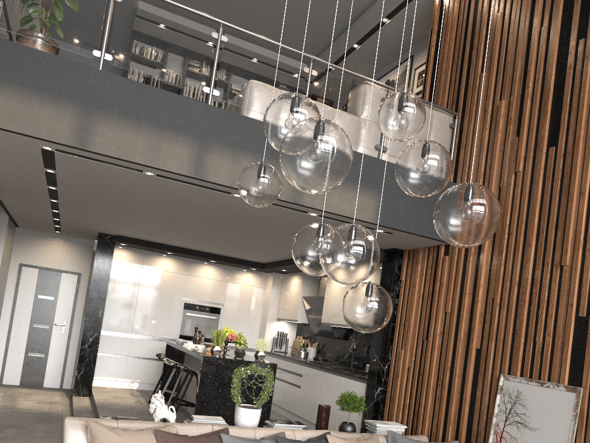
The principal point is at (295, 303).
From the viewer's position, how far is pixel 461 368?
4646mm

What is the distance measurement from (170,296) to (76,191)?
3.64 metres

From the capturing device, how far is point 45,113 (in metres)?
3.52

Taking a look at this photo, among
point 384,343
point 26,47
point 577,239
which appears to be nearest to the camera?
point 26,47

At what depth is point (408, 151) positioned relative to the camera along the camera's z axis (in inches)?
81.8

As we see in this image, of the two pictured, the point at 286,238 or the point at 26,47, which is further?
the point at 286,238

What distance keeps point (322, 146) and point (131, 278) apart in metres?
7.33

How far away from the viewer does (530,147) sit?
14.1ft

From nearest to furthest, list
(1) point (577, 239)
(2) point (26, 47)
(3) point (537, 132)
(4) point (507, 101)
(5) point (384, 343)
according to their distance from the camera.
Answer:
(2) point (26, 47), (1) point (577, 239), (3) point (537, 132), (4) point (507, 101), (5) point (384, 343)

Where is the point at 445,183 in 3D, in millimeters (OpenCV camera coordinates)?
(627, -499, 2098)

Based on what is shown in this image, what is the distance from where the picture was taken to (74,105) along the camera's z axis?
3.59 metres

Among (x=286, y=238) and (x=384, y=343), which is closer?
(x=384, y=343)

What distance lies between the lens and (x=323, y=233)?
2156mm

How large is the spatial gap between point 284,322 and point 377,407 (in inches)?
148

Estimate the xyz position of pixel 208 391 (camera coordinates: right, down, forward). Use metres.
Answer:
(-0.97, 0.98, 5.63)

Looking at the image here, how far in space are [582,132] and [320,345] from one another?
5187mm

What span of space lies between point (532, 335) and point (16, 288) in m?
8.02

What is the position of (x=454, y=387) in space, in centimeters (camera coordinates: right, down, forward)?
(148, 77, 466)

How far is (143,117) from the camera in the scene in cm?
379

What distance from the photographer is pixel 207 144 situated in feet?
13.1

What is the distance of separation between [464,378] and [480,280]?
35.7 inches

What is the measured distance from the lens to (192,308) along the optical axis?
871cm

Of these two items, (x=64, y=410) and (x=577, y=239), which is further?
(x=64, y=410)
